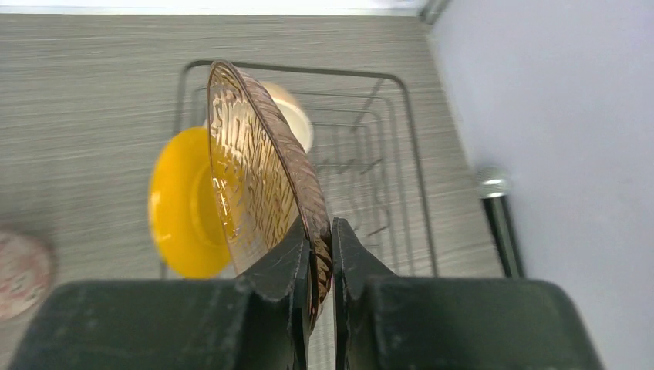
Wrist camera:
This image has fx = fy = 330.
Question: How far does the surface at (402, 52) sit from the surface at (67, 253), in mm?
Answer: Close to 542 mm.

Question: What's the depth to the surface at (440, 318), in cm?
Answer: Roughly 3.2 cm.

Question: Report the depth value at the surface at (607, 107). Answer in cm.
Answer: I'd say 35.3 cm.

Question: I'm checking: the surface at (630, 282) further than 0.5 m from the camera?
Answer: no

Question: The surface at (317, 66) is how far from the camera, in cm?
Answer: It's roughly 50.9 cm from the lens.

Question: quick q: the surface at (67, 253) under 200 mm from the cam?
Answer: no

